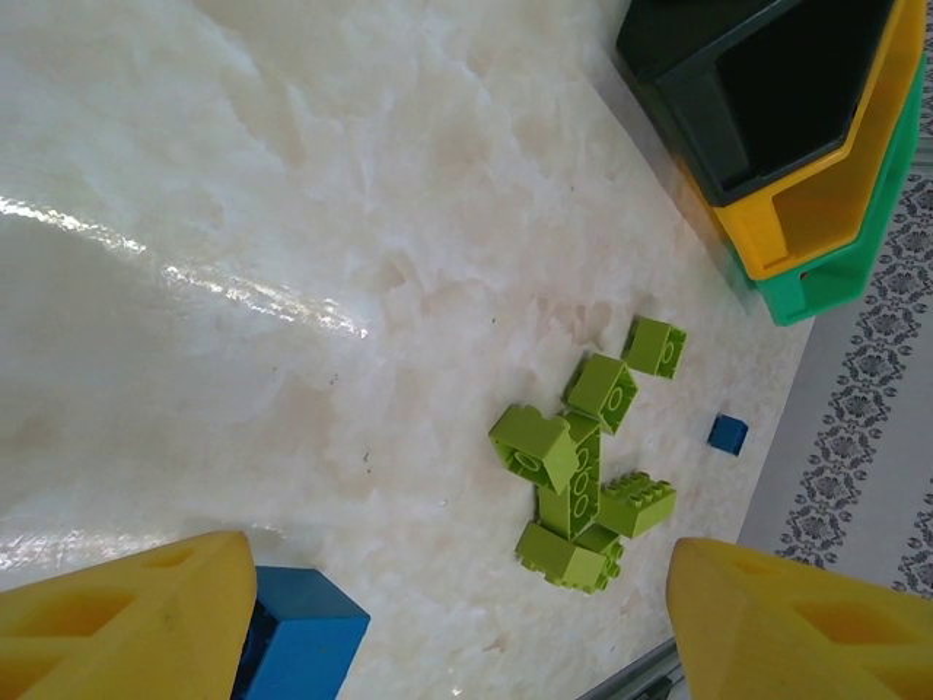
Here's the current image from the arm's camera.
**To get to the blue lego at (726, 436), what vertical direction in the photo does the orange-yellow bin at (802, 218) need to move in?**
down

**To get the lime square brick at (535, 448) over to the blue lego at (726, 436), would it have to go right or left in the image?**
right

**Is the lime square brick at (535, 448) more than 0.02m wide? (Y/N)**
Y.

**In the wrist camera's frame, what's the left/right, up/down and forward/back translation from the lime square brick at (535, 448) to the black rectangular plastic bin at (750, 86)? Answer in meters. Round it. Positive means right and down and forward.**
+0.13, -0.19, +0.07

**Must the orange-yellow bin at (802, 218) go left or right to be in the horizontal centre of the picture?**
left

